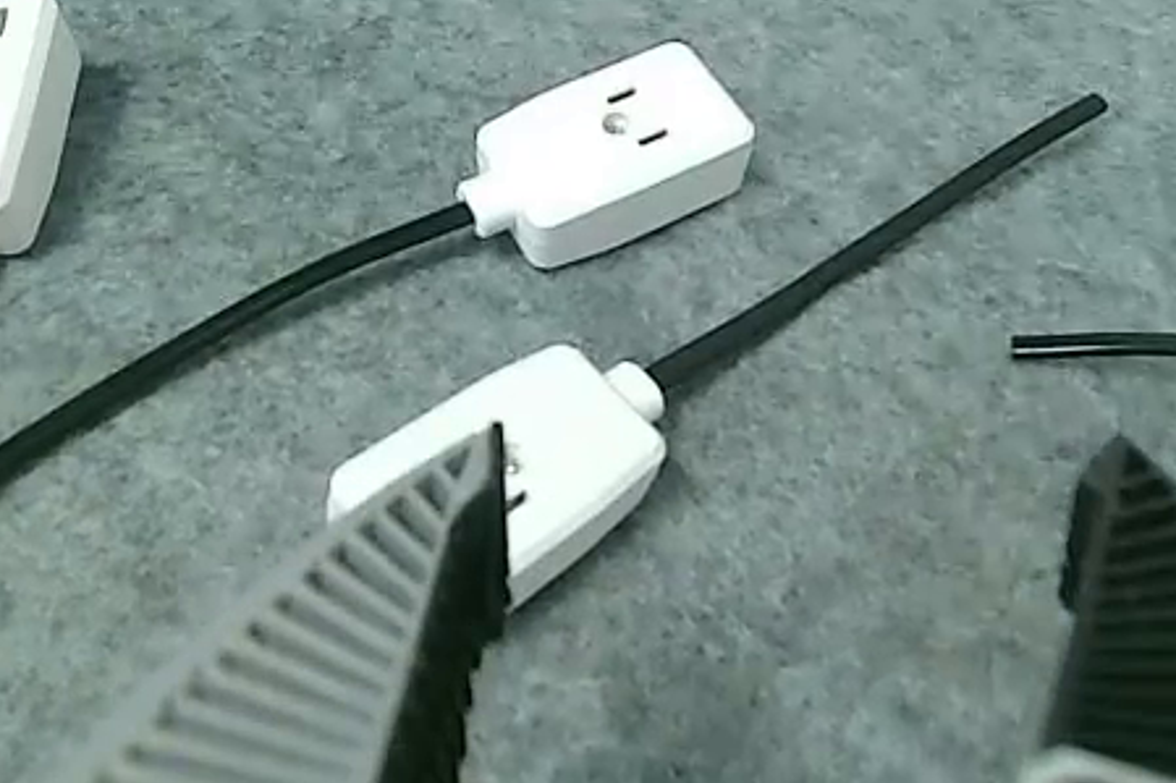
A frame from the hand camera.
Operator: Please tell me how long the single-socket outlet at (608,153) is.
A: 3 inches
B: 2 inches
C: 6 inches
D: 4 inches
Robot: B
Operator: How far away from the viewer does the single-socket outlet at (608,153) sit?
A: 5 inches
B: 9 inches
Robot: B
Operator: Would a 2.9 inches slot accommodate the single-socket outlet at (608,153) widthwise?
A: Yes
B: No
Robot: A
